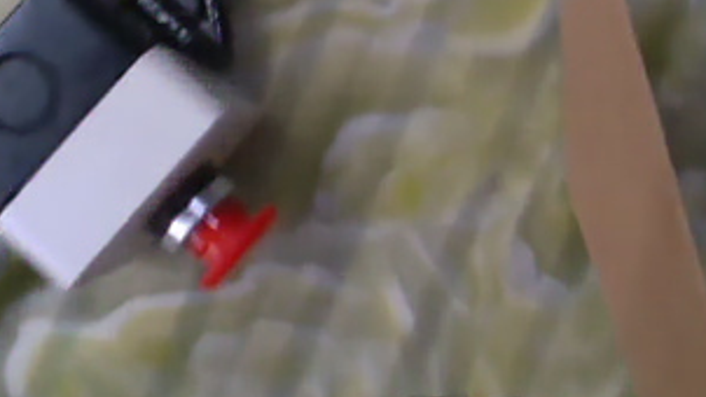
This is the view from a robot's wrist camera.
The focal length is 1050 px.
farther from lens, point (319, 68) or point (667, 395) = point (319, 68)
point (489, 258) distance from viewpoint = 0.39 meters
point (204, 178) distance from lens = 0.34 meters
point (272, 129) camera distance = 0.39 meters
